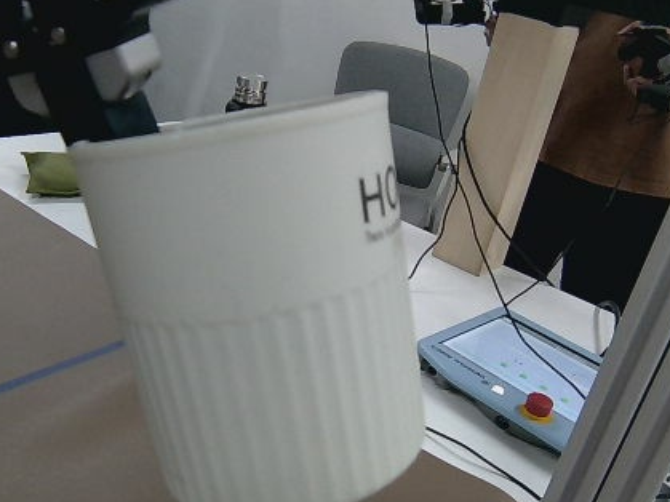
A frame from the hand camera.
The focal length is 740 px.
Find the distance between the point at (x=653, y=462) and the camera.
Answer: Approx. 17.8 in
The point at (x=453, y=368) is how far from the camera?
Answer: Approx. 34.0 in
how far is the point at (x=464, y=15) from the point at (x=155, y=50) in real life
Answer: Approx. 39.8 in
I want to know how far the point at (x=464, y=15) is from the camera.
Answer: Approx. 45.4 in
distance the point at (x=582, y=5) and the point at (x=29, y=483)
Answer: Approx. 35.7 in
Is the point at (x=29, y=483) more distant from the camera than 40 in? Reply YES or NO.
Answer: NO
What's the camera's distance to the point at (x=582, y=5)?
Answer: Approx. 40.4 in
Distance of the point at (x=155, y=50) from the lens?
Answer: Approx. 8.7 in
